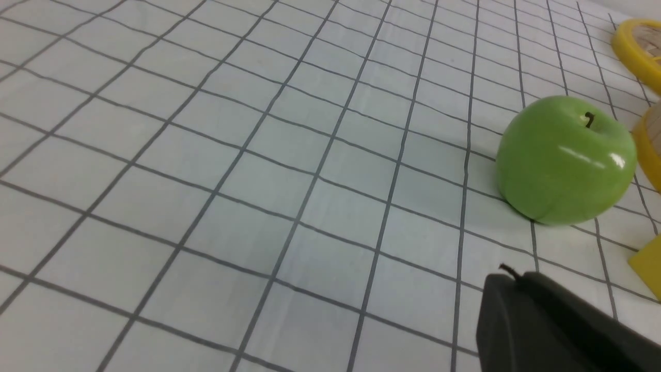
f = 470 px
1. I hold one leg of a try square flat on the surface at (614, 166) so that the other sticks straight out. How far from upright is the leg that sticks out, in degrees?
45
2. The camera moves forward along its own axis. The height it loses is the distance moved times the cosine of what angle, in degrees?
45
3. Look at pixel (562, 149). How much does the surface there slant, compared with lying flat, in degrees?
55
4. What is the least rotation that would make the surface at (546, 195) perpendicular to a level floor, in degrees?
4
